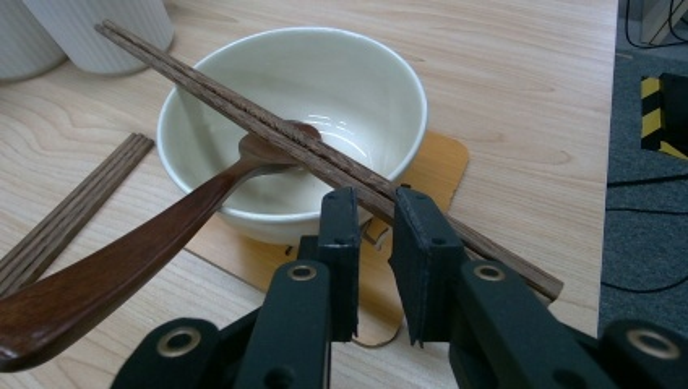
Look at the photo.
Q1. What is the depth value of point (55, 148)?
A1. 245 mm

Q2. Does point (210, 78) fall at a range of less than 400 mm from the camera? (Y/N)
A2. Y

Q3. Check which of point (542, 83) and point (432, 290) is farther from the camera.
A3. point (542, 83)

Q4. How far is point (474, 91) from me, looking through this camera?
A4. 258 mm

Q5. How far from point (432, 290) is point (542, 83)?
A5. 248 mm

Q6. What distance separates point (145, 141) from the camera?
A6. 239 mm

